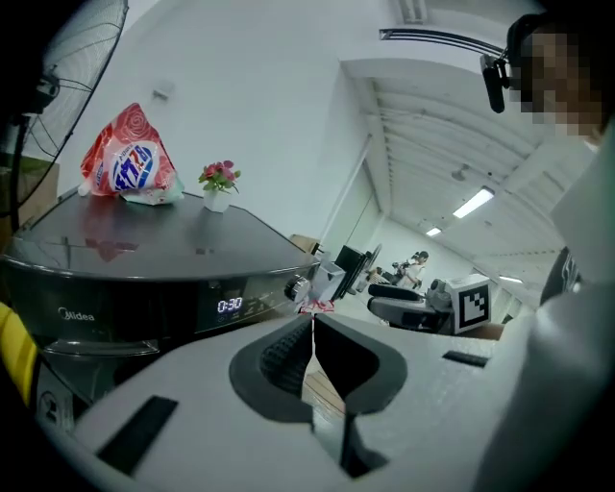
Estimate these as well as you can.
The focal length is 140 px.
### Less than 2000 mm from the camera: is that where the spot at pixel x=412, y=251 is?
no

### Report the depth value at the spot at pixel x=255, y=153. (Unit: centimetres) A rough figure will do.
approx. 81 cm

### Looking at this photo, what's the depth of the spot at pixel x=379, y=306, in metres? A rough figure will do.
approx. 0.19 m

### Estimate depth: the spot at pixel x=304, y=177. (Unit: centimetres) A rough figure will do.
approx. 124 cm

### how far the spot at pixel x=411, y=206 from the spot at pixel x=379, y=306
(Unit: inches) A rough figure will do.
approx. 183 in

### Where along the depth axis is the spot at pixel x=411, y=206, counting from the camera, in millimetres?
approx. 3672 mm

